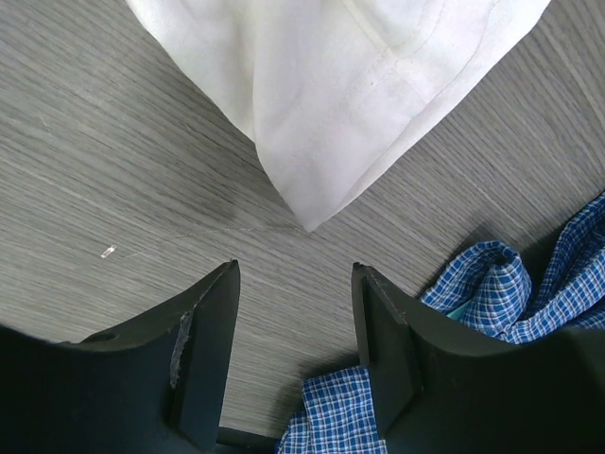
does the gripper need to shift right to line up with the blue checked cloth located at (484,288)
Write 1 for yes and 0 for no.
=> 1
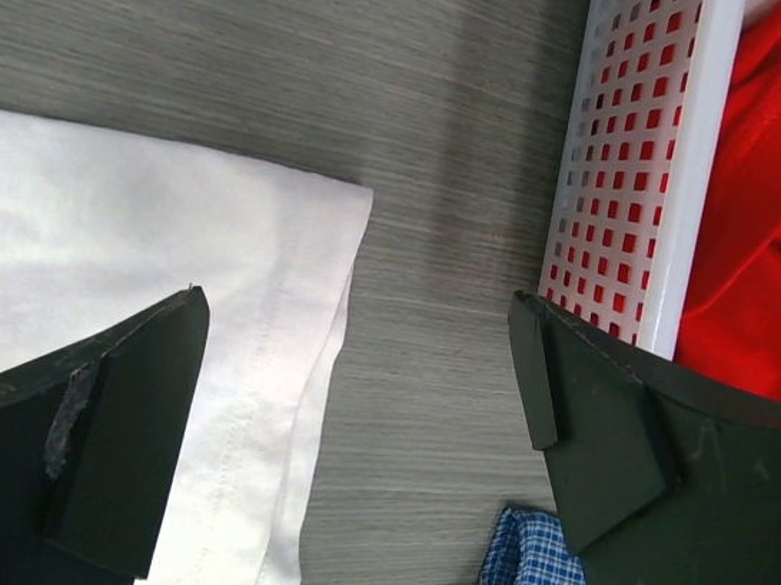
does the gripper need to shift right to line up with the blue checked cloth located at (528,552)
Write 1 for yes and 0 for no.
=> 1
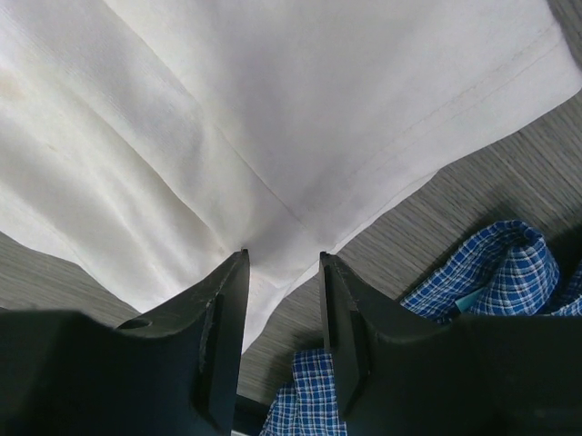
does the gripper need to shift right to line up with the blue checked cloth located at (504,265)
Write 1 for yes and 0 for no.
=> 1
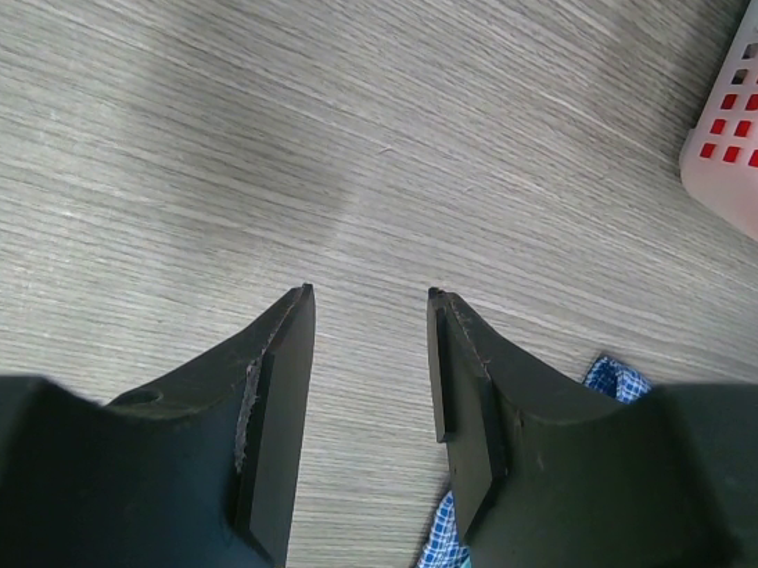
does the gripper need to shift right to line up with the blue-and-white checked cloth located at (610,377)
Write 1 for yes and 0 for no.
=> 1
